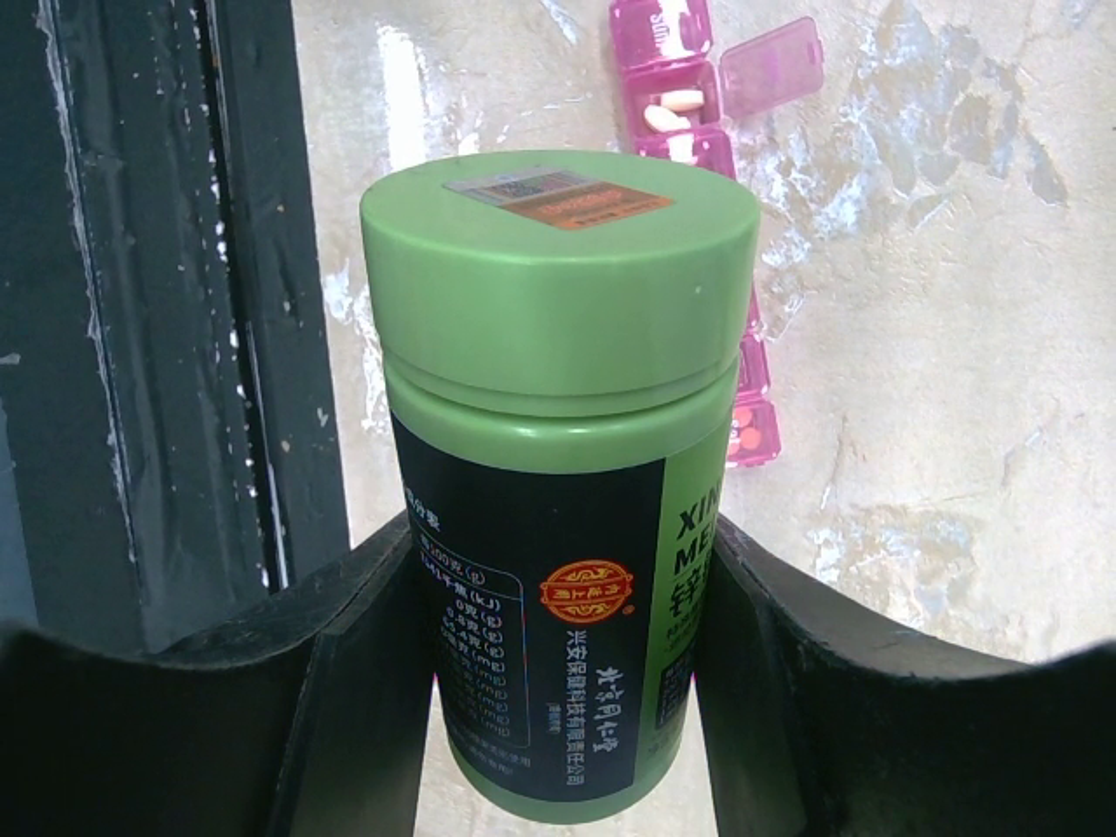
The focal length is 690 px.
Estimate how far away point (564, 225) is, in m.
0.074
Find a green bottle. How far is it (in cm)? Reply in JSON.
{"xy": [560, 292], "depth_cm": 6.7}
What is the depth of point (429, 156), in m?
0.306
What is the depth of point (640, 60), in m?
0.281
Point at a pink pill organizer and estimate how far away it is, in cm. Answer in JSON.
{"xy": [660, 35], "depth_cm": 27.8}
